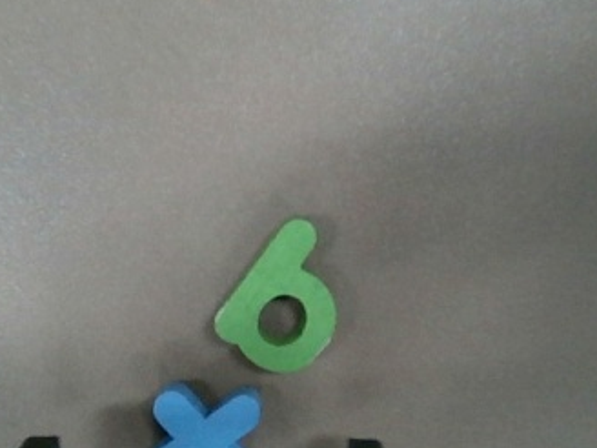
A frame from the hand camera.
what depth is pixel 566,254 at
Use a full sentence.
From where the picture was taken, pixel 566,254 is about 16.7 cm away.

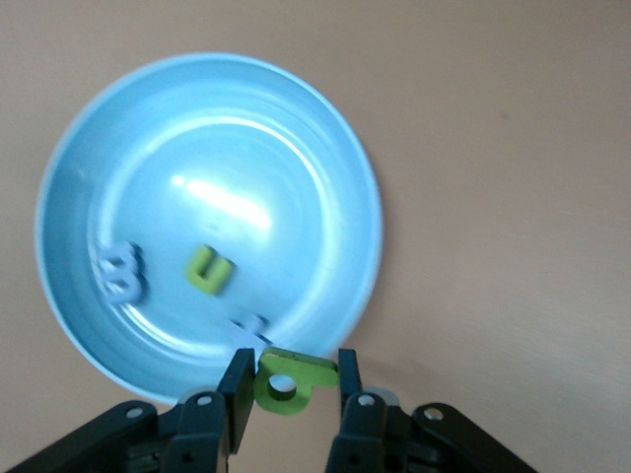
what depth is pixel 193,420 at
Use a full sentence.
From where the picture was taken, pixel 193,420 is about 10.7 cm away.

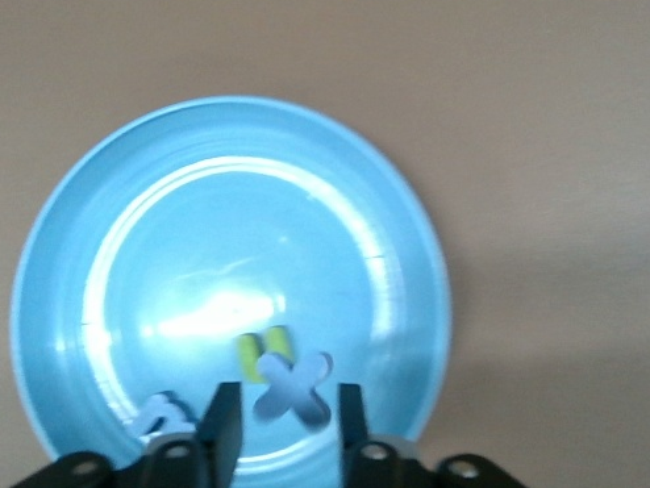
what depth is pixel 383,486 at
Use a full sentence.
From where the picture was taken, pixel 383,486 is about 10.4 cm away.

